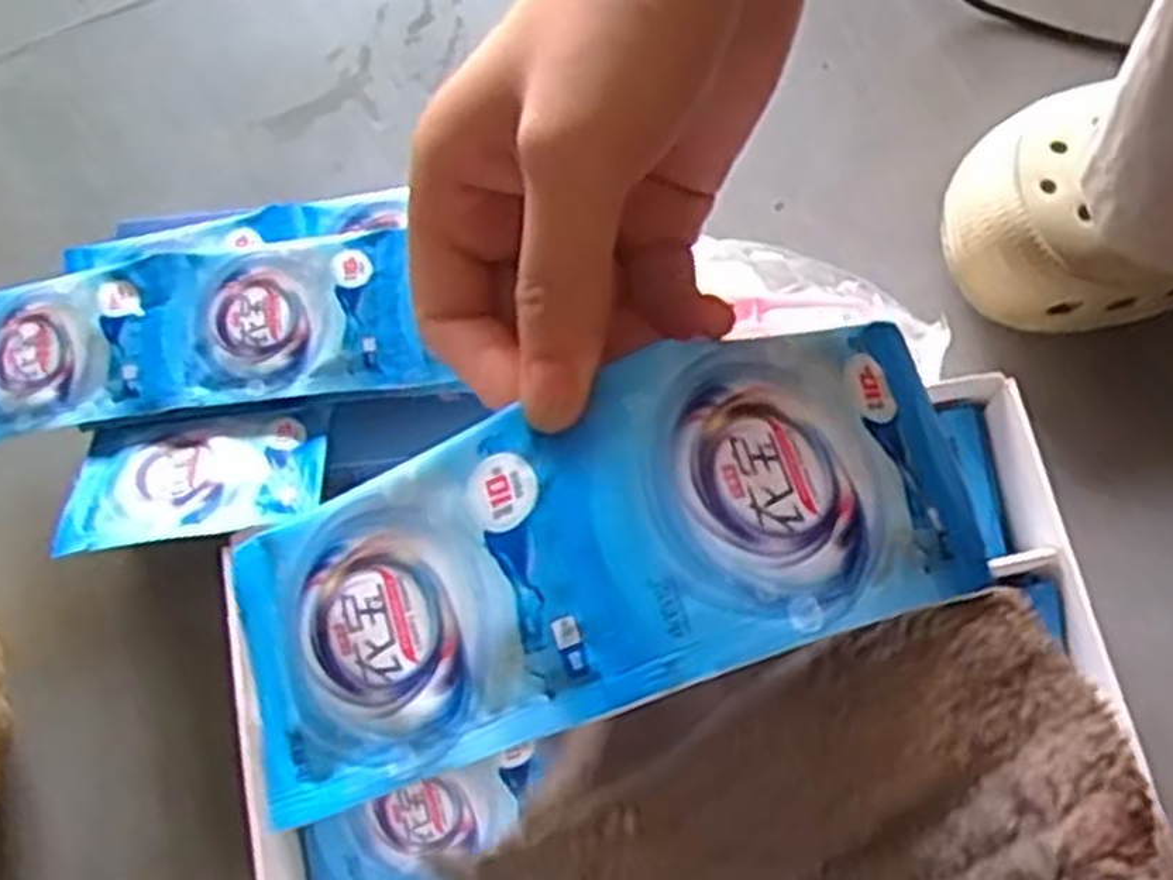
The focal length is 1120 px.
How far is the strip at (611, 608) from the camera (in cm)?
23.5
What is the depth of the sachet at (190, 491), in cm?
41.5
